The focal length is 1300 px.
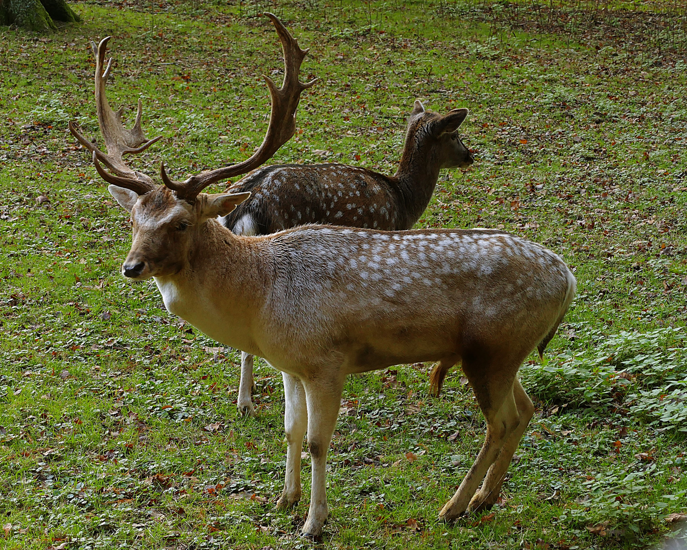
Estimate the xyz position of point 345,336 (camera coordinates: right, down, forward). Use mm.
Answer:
(13, 436, 9273)

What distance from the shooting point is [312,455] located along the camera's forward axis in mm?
9453

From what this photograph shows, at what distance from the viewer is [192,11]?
44812 millimetres

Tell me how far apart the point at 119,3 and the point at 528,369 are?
3552 cm

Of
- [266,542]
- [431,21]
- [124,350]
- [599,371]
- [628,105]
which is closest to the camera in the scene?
[266,542]

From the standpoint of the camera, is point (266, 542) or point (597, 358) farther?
point (597, 358)

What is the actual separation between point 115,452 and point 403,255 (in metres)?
3.54

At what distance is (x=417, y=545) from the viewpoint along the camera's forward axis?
9227mm

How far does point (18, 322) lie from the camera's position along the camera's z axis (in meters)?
15.7

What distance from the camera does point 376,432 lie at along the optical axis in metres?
12.1

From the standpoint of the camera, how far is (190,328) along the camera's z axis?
15.9 metres

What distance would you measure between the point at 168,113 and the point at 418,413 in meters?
18.6

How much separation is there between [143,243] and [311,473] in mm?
3351

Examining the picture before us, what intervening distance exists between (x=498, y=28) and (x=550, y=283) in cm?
3365

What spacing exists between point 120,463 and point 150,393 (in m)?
2.21

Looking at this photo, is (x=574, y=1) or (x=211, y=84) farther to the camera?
(x=574, y=1)

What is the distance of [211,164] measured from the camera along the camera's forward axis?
25078 millimetres

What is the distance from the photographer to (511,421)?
9.73 m

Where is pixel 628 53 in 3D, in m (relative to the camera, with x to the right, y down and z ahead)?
(8.16, -6.34, 37.31)

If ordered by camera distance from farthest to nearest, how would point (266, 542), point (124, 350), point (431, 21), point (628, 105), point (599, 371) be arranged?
point (431, 21) → point (628, 105) → point (124, 350) → point (599, 371) → point (266, 542)

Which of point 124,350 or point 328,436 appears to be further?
point 124,350

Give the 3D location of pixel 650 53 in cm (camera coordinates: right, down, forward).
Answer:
(875, -631, 3712)

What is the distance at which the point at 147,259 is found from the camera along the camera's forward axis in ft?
28.7
